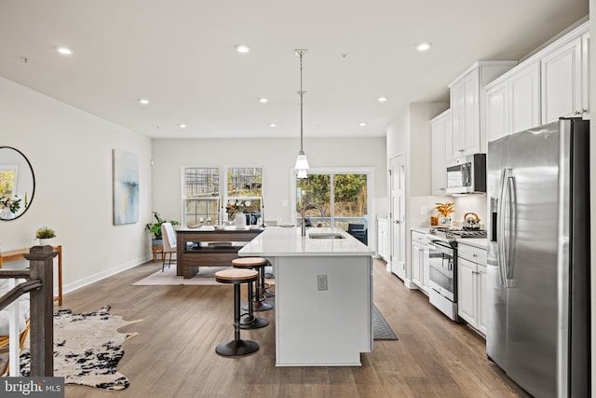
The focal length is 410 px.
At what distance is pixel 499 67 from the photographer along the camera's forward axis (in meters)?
4.25

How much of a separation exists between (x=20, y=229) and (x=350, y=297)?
4071mm

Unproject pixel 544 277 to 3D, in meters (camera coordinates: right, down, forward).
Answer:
(1.46, 0.46, 2.45)

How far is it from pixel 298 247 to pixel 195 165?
637cm

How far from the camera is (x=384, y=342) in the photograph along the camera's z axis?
12.0 feet

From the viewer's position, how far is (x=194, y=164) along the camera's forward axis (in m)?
9.11

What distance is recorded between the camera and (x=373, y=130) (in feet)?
26.7

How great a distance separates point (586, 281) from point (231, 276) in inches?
95.9

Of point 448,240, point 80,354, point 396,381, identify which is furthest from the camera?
point 448,240

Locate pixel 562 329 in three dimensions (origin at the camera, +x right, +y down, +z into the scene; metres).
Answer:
(1.47, 0.73, 2.31)

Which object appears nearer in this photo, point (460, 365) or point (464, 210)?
point (460, 365)

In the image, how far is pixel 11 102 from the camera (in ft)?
15.7

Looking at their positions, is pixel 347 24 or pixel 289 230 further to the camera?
pixel 289 230

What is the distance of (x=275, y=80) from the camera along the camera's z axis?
4809 mm

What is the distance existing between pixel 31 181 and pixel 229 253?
2880 millimetres

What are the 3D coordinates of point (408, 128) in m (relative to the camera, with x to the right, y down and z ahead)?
(1.61, -1.03, 6.02)

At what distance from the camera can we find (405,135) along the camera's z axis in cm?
621

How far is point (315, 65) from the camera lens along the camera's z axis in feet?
14.1

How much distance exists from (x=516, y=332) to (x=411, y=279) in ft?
10.5

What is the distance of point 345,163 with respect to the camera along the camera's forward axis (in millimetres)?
9062

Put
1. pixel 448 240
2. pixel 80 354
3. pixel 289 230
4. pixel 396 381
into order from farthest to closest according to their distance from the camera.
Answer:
pixel 289 230 → pixel 448 240 → pixel 80 354 → pixel 396 381

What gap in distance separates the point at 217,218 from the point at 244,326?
5.30 meters
